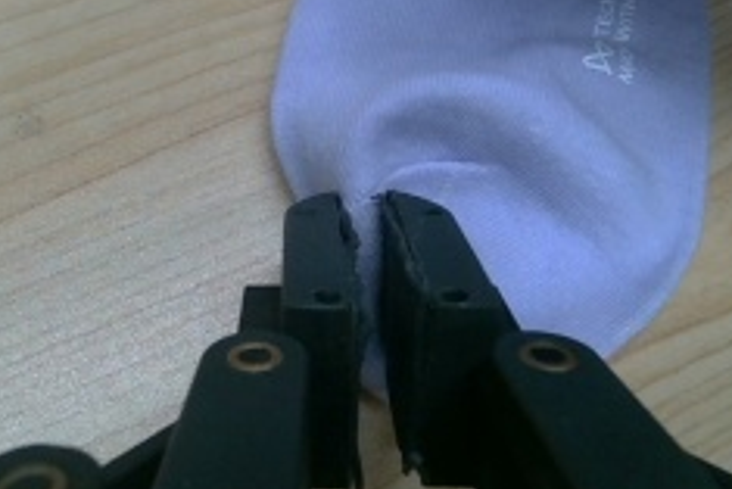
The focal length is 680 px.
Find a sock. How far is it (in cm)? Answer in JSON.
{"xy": [493, 88], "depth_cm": 10.0}
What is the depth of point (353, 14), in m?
0.111
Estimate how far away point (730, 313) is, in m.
0.115
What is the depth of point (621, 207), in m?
0.098
